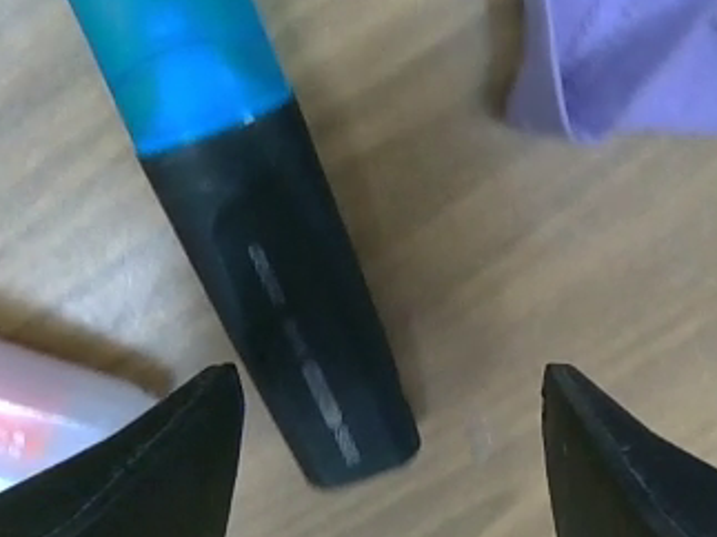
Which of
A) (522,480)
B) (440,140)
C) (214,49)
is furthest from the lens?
(522,480)

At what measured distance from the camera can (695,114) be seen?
0.151 metres

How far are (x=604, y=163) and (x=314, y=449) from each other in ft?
0.248

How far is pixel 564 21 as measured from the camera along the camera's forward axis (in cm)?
14.0

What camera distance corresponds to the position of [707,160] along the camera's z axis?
6.19 inches

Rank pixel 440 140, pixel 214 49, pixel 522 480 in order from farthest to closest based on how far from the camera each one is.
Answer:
pixel 522 480 → pixel 440 140 → pixel 214 49

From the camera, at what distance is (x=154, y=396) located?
6.72 inches

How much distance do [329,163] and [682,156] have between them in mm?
65

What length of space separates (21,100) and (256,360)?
5.9 centimetres

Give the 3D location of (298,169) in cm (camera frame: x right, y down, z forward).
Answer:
(-1.0, -1.6, 14.3)

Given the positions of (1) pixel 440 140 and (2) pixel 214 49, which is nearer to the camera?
(2) pixel 214 49

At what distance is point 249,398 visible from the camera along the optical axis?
0.173m

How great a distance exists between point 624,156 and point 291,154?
6.1 cm

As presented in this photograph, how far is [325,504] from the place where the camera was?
18.3 centimetres

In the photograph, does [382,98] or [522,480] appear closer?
[382,98]

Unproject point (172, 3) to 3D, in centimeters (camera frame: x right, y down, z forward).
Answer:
(-2.7, -3.9, 13.1)

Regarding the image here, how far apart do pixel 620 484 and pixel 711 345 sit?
0.306 feet

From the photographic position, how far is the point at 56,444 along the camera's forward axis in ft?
0.527

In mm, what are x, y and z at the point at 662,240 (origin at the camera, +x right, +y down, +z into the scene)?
(58, -5, 163)

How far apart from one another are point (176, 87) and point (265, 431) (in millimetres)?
73

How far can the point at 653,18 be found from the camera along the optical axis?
13.7 centimetres

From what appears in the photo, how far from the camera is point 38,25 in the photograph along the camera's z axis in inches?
5.77

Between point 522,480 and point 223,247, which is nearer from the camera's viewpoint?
point 223,247
